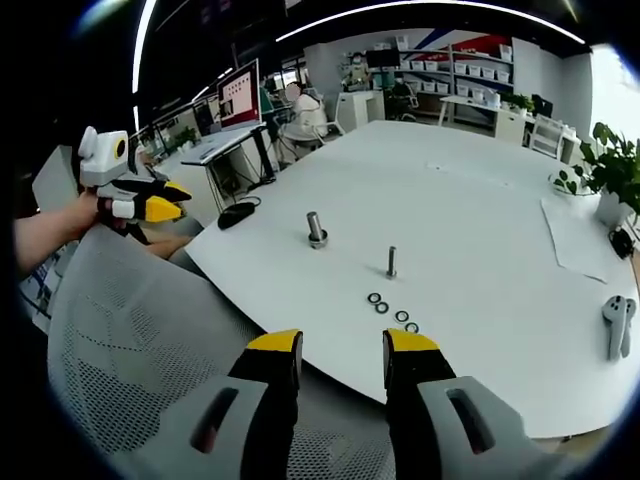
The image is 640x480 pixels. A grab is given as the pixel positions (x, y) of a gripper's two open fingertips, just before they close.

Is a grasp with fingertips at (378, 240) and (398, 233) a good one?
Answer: No

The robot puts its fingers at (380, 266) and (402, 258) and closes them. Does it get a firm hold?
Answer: Yes

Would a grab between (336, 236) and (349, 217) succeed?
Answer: No

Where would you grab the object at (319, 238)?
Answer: [[303, 229], [327, 228]]

